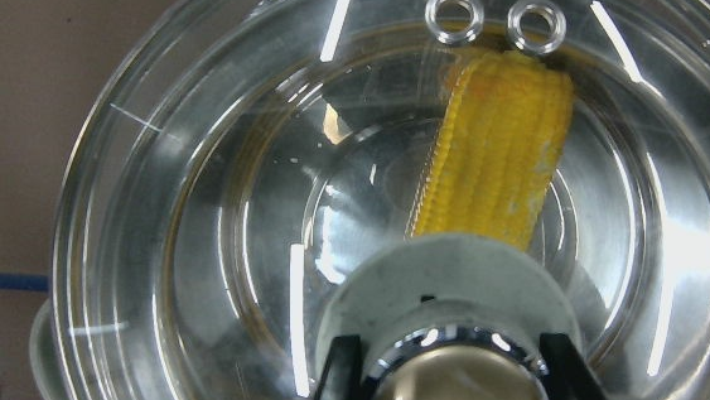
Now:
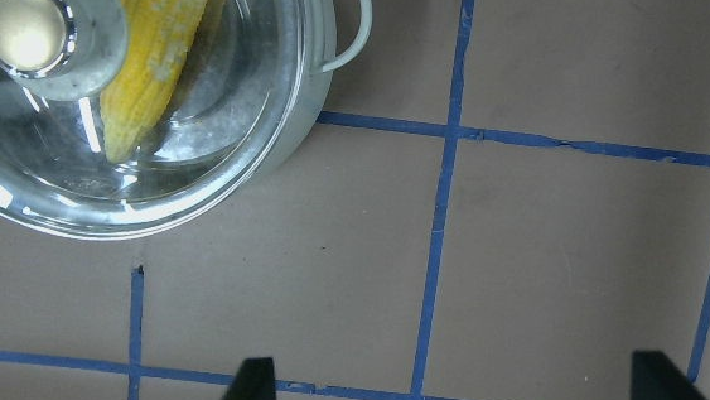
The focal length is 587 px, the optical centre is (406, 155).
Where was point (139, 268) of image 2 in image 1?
out of view
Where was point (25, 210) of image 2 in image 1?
out of view
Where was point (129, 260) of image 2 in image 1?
out of view
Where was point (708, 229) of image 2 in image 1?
out of view
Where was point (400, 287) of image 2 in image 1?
out of view
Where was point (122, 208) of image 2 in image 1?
out of view
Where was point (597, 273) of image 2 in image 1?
out of view
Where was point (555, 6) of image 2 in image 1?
out of view
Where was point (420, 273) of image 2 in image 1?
out of view
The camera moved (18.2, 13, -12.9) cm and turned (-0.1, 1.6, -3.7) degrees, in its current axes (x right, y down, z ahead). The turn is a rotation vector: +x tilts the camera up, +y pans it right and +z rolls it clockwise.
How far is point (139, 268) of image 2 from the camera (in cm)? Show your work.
Same point in image 1: out of view, so can't triangulate
Depth ≈ 49.6 cm
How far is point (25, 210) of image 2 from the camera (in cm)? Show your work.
Same point in image 1: out of view, so can't triangulate
Depth ≈ 35.3 cm
